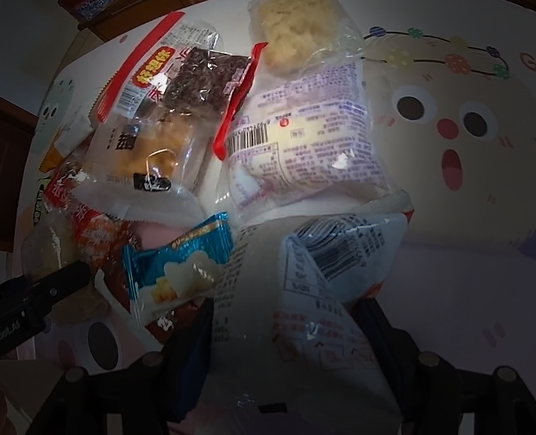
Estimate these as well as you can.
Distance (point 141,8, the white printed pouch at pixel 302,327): 110.6 cm
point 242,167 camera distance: 14.1 cm
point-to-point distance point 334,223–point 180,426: 18.0 cm
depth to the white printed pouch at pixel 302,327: 7.7 cm
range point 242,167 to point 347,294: 7.9 cm
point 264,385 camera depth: 8.1 cm
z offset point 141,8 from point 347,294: 62.0 cm
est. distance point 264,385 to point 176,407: 3.1 cm
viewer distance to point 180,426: 15.6 cm
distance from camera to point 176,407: 6.1 cm
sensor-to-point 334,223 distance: 10.0 cm
